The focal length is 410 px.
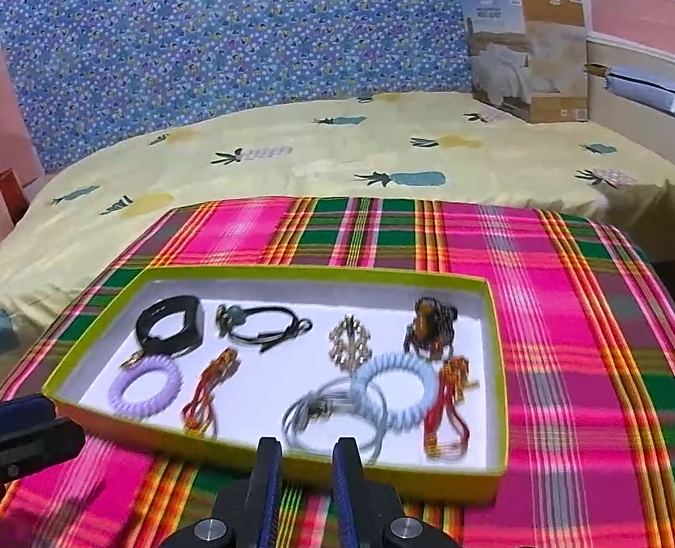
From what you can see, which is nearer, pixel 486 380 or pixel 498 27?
pixel 486 380

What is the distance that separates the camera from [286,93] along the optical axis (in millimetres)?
1385

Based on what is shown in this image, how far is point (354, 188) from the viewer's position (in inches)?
27.68

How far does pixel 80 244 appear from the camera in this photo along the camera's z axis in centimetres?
62.7

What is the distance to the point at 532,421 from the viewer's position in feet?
0.673

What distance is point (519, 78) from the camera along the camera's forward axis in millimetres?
1179

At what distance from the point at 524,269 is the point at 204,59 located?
4.386 feet

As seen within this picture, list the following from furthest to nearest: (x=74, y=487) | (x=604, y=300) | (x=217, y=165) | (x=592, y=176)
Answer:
(x=217, y=165) > (x=592, y=176) > (x=604, y=300) > (x=74, y=487)

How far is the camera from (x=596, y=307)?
0.286m

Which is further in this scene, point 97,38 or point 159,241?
point 97,38

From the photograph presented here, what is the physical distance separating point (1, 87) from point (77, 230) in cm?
100.2

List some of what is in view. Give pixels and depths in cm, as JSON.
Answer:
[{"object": "jewelry tray", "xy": [147, 434], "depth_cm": 18.8}, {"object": "pink-and-green plaid cloth", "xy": [602, 369], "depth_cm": 23.2}, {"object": "shallow green-rimmed cardboard tray", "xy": [498, 394], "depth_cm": 19.4}]

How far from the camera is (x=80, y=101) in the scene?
3.863 feet

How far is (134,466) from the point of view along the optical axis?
0.639ft

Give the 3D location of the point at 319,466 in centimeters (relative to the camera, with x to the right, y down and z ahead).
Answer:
(-0.7, 8.6, 16.8)

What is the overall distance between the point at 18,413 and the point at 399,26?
1612 millimetres

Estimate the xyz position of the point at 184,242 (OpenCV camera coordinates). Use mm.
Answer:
(-168, -39, 428)

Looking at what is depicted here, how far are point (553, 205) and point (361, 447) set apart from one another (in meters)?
0.626
